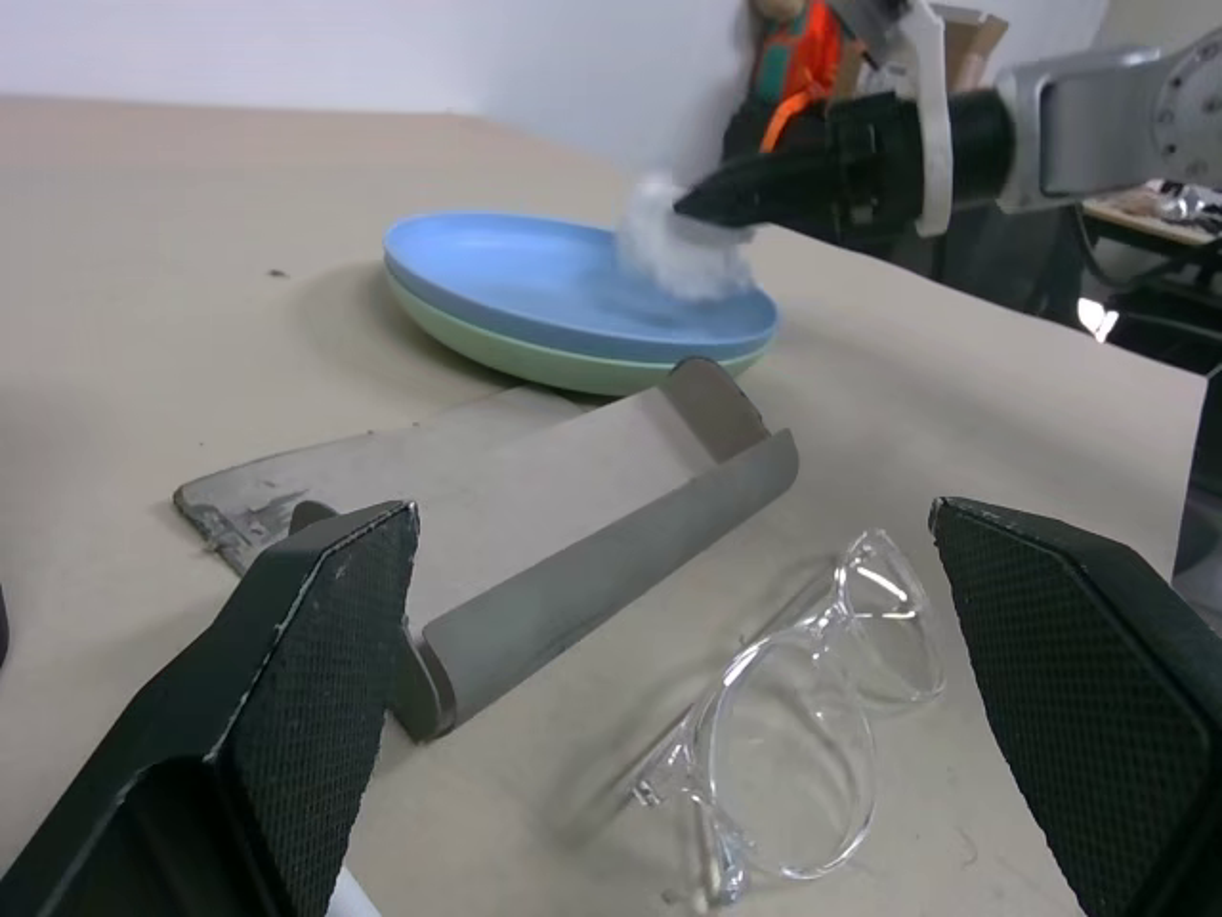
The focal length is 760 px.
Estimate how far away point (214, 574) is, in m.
0.172
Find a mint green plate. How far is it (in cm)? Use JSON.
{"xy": [527, 362], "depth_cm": 26.9}
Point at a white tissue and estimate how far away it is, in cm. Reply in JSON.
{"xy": [694, 258], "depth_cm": 32.4}
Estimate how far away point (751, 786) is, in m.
0.153
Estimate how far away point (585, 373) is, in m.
0.269
